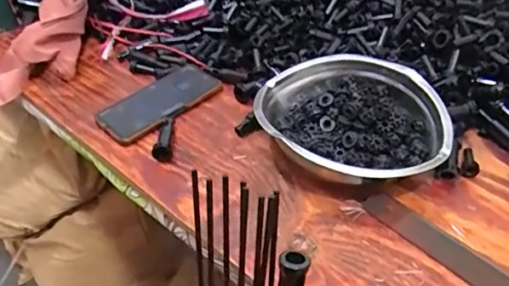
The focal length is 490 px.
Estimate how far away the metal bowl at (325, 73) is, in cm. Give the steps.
Edge pixels: (256, 119), (451, 119)
Actual size across the line of sight ≈ 22.4 cm
Size in pixels = 451 - 256 = 195 px
Depth = focal length * actual size / size in pixels = 490 * 22.4 / 195 = 56.3 cm
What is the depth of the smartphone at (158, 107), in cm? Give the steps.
Edge pixels: (106, 132), (209, 74)
Actual size across the line of sight ≈ 15.6 cm
Size in pixels = sqrt((209 - 106)^2 + (132 - 74)^2) = 118 px
Depth = focal length * actual size / size in pixels = 490 * 15.6 / 118 = 64.8 cm
